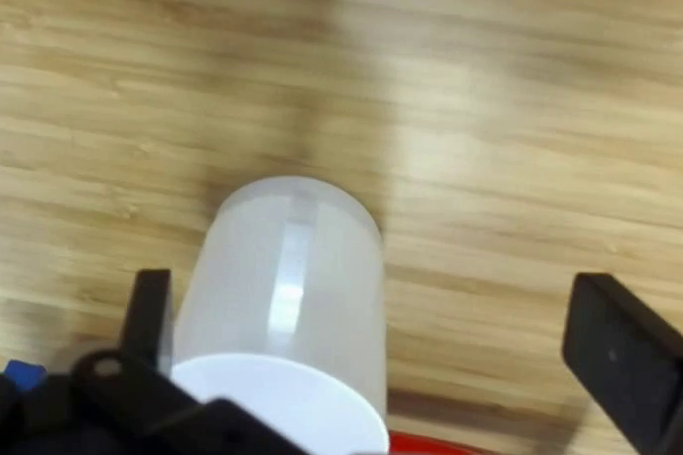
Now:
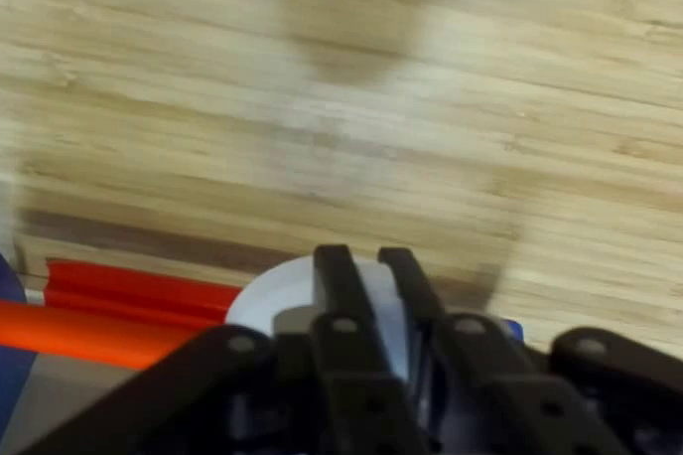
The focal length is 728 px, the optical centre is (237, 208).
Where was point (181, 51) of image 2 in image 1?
[249, 185]
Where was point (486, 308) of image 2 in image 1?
[571, 442]
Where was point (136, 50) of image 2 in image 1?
[202, 184]
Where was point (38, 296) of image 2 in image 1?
hidden
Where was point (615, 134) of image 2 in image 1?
out of view
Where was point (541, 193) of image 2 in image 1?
hidden
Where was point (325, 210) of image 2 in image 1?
[396, 340]
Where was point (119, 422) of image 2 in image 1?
on the gripper
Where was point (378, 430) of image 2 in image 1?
on the gripper
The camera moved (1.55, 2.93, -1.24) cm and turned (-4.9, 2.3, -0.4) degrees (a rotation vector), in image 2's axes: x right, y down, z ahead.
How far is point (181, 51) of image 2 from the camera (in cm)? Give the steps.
In image 1: (249, 185)
Lens distortion: small
With the camera's turn undone = (249, 185) rotated by (4.9, -2.3, 0.4) degrees = (220, 122)
Shift in y = 122 - 51 = 71 px
Pixels from centre = 122 - 208 = -86 px
Depth = (focal length * move down - pixels from centre * move ahead) / shift = (728 * 2.93 - (-86) * (-1.24)) / 71 = (2133.04 - 106.64) / 71 = 2026.4 / 71 = 28.5 cm
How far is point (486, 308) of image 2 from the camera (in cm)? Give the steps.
In image 1: (571, 442)
Lens distortion: small
With the camera's turn undone = (571, 442) rotated by (4.9, -2.3, 0.4) degrees = (528, 374)
Shift in y = 374 - 308 = 66 px
Pixels from centre = 374 - 208 = 166 px
Depth = (focal length * move down - pixels from centre * move ahead) / shift = (728 * 2.93 - 166 * (-1.24)) / 66 = (2133.04 - (-205.84)) / 66 = 2338.88 / 66 = 35.4 cm
